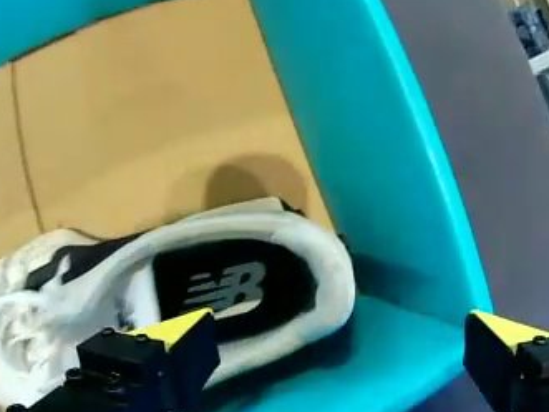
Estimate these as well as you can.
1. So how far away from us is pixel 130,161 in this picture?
23.2 cm.
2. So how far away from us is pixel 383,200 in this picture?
17.1 cm.
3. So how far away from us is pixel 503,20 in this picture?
31.7 cm.
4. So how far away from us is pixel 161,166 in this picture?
23.6 cm.
